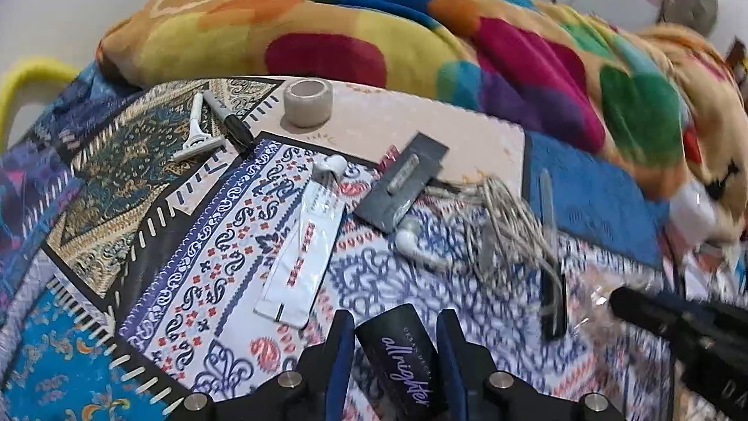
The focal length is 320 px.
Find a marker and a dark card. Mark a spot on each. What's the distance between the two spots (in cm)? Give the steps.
Marker: pixel (229, 116), depth: about 20.1 cm
Dark card: pixel (403, 188), depth: about 18.1 cm
Offset in the image plane: about 14.2 cm
Depth offset = 20.1 - 18.1 = 2.0 cm
Distance = sqrt(offset in the image plane^2 + depth offset^2) = sqrt(14.2^2 + 2.0^2) = 14.3 cm
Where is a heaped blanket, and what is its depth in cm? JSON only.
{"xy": [447, 34], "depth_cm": 29.1}
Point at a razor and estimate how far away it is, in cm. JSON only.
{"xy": [195, 132], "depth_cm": 18.7}
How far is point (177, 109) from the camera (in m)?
0.23
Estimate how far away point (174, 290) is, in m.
0.14
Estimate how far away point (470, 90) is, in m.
0.29
